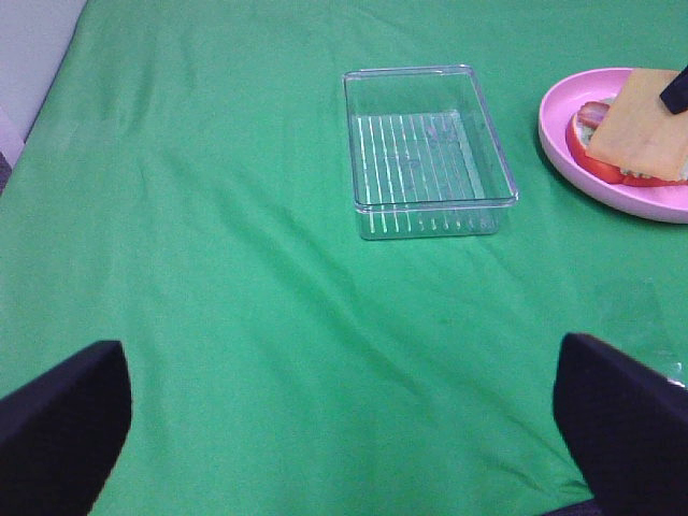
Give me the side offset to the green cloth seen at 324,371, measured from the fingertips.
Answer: left by 0.010 m
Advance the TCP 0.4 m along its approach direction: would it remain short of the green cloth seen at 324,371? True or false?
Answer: false
